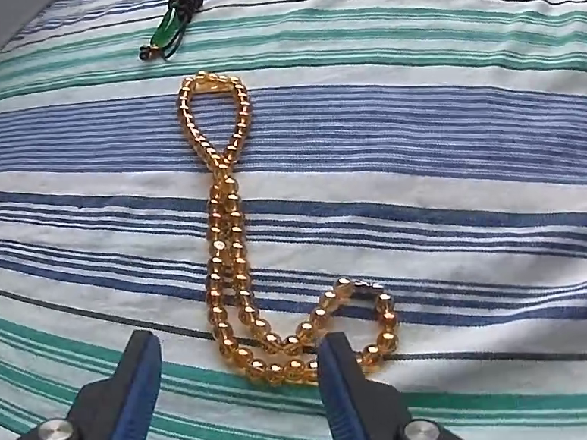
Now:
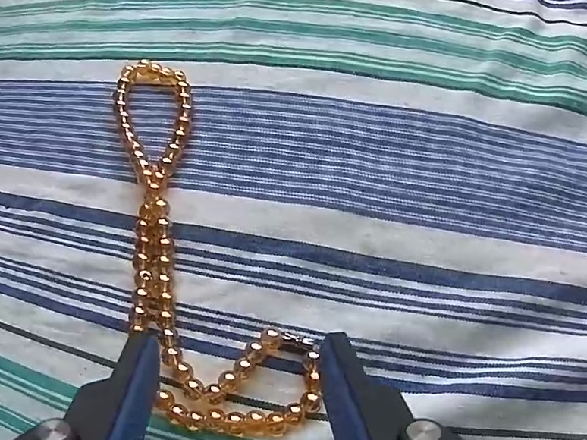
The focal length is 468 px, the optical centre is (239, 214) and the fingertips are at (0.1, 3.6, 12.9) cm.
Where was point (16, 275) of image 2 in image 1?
[91, 264]
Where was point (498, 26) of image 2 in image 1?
[511, 12]
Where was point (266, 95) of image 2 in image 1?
[316, 89]
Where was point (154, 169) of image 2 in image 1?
[221, 158]
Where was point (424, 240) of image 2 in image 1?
[472, 190]
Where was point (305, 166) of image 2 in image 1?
[357, 141]
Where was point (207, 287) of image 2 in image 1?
[278, 252]
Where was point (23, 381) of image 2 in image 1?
[98, 360]
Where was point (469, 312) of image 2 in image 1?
[523, 245]
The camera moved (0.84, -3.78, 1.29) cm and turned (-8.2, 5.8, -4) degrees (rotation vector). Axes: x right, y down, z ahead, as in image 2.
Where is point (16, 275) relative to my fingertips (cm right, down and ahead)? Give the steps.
Match in image 1: (91, 264)
Lens distortion: significant, but it mostly cancels in the depth
Corrected for the turn = (91, 264) rotated by (8.2, -5.8, 4) degrees = (37, 185)
Shift in y = 185 - 275 = -90 px
Pixels from centre = 185 - 214 = -29 px
Depth = (focal length * move down - pixels from centre * move ahead) / shift = (468 * (-3.78) - (-29) * 1.29) / (-90) = (-1769.04 - (-37.41)) / (-90) = -1731.63 / (-90) = 19.2 cm
Right of the camera ≈ -10.0 cm
Down from the camera ≈ 2.7 cm
From the fingertips = (right, down, depth) - fingertips = (-10.0, 2.7, 19.2) - (0.1, 3.6, 12.9) = (-10.1, -0.9, 6.3) cm
Between the fingers? no
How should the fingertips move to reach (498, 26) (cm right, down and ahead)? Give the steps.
Match in image 1: (511, 12)
Lens distortion: too large to triangulate
Depth by eye ≈ 19.4 cm
Right of the camera ≈ 13.0 cm
Down from the camera ≈ -9.4 cm
From the fingertips = (right, down, depth) - fingertips = (13.0, -9.4, 19.4) - (0.1, 3.6, 12.9) = (12.9, -13.0, 6.5) cm
Between the fingers? no
